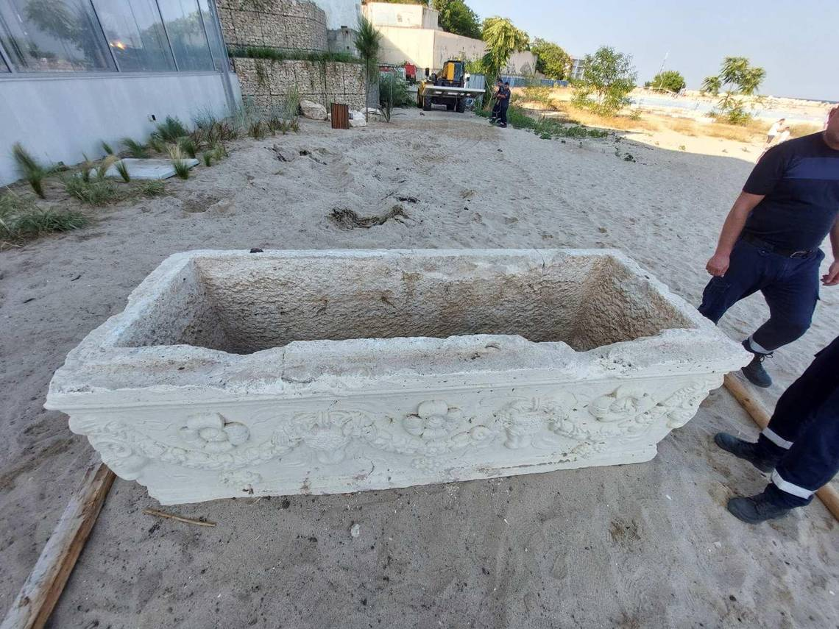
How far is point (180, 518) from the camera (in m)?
1.38
